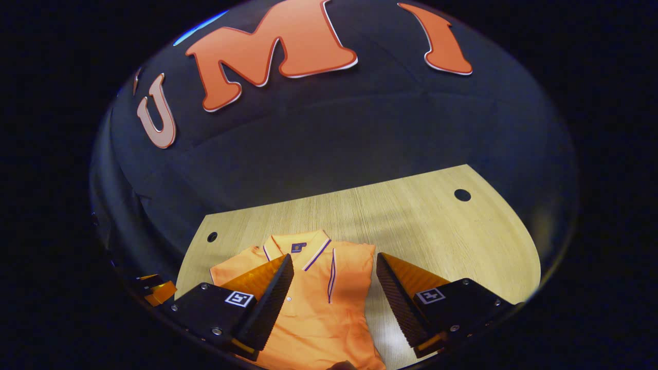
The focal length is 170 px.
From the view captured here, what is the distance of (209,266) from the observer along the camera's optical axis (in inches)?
13.50

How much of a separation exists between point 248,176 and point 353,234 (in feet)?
1.093

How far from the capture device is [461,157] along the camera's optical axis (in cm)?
39.3

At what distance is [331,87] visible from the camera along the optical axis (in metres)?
0.258

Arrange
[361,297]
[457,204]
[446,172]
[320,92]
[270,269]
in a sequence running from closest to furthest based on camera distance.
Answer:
1. [270,269]
2. [361,297]
3. [320,92]
4. [457,204]
5. [446,172]

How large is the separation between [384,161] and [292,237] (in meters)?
0.320

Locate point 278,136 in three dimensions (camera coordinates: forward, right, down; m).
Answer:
(0.341, -0.114, -0.135)

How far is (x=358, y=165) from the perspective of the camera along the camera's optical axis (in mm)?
413

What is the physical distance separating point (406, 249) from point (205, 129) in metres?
0.562

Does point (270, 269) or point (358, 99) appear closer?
point (270, 269)

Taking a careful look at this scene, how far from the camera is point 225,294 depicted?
0.202 feet

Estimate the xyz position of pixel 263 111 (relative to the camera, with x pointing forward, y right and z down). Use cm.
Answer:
(28.9, -13.7, -18.5)

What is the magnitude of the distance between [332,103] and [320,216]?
31.5cm

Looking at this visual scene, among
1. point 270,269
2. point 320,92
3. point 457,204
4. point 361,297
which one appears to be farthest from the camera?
point 457,204

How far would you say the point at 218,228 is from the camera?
0.481 m

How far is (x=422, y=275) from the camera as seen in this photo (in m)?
0.090

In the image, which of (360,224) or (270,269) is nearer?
(270,269)

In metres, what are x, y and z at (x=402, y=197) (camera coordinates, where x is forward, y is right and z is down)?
(0.416, 0.197, 0.024)

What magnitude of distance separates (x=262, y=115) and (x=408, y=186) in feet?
1.426

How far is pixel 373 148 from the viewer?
373 mm

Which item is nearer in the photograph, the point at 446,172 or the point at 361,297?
the point at 361,297

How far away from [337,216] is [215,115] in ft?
1.377

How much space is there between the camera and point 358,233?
0.362m
